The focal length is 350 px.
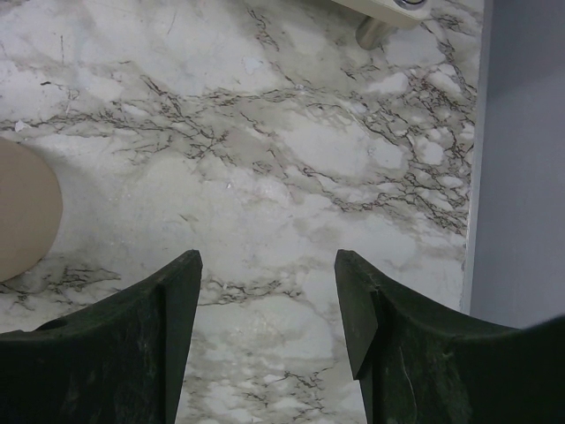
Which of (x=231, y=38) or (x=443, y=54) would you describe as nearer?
(x=231, y=38)

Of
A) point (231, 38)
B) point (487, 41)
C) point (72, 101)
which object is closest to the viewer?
point (72, 101)

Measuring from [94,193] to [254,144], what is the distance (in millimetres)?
127

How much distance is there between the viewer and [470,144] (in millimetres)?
321

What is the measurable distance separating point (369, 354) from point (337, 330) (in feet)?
0.672

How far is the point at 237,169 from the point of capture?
27.9 centimetres

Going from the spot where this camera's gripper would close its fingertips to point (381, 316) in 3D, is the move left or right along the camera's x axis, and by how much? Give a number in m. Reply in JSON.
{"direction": "right", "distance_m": 0.031}

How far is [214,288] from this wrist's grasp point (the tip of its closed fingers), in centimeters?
13.9

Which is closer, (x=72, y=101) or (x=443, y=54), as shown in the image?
(x=72, y=101)

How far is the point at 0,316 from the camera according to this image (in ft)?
0.798

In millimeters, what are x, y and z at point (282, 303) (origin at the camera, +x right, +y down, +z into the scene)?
(-2, 73, 283)

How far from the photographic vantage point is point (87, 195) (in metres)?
0.257

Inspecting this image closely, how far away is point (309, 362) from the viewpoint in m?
0.286

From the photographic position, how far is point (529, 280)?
29.7cm

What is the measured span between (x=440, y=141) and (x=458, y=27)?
111 millimetres

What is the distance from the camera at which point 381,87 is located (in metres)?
0.305

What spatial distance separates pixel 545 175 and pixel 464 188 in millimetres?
63

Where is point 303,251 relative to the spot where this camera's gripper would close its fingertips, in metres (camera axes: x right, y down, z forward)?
(0.023, 0.013, 0.138)

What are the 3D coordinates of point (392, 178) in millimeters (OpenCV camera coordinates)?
(95, -30, 305)

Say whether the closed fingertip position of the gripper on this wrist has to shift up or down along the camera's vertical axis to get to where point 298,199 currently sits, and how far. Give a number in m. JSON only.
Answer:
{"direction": "up", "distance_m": 0.030}

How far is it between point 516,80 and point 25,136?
0.419 metres

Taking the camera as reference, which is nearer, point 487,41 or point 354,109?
point 354,109

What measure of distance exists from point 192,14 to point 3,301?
25.6cm

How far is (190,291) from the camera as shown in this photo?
0.130 meters

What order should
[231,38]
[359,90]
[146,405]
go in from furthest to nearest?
[359,90], [231,38], [146,405]

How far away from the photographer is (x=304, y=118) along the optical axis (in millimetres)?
291

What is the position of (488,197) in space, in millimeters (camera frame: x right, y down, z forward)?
(195, -15, 329)
